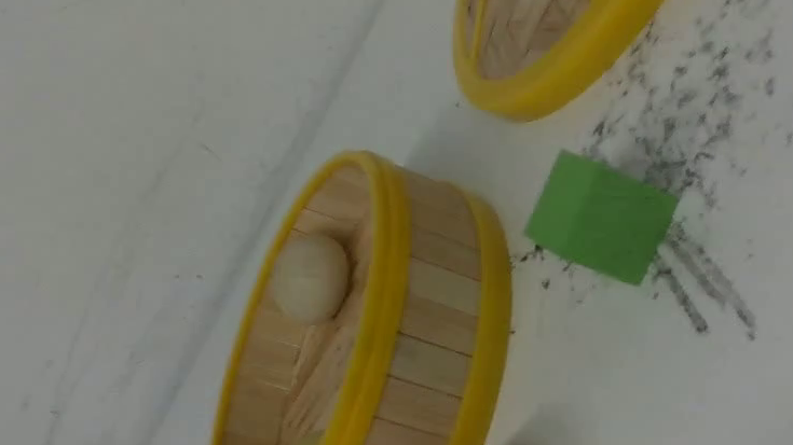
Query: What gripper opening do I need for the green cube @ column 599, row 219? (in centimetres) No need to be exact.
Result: My estimate is 4 centimetres.
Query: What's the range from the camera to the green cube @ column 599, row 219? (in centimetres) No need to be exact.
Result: It's 33 centimetres away.
